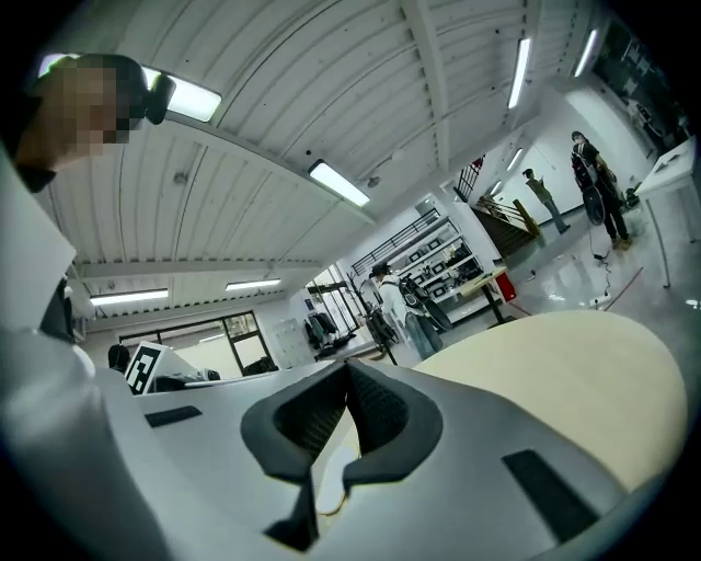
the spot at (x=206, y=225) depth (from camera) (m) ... 1.7
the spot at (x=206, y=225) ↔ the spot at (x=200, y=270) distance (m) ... 0.9
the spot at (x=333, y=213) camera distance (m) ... 3.0
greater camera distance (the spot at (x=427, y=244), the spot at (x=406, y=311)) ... spot at (x=427, y=244)
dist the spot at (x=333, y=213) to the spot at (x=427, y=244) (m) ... 1.9
